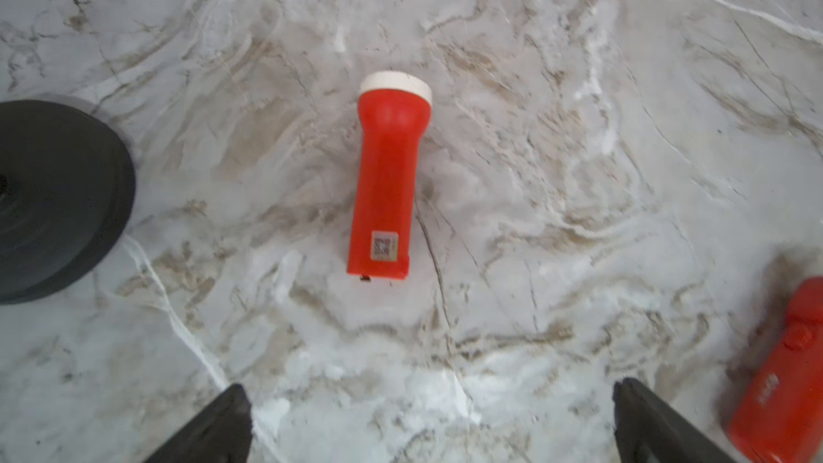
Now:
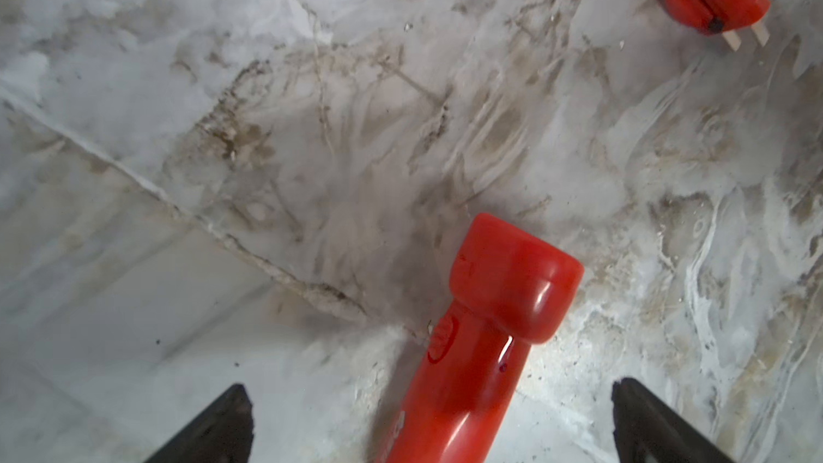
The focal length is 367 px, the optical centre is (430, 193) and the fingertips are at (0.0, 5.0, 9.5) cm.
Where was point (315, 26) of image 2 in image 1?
[470, 408]
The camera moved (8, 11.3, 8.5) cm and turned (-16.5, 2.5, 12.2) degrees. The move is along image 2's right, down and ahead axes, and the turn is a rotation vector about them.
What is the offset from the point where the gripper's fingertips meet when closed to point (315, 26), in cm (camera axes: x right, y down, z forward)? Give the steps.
In image 1: (470, 408)
Lens distortion: small, but non-square pixels can throw off triangulation
Depth ≈ 15.7 cm
Right of the camera ≈ -4.9 cm
Down from the camera ≈ -6.7 cm
Offset = (right, down, depth) - fingertips = (-4.9, -6.7, 15.7) - (0.0, 5.0, 9.5) = (-4.9, -11.7, 6.2) cm
If I closed now, would that point be between the fingertips? no
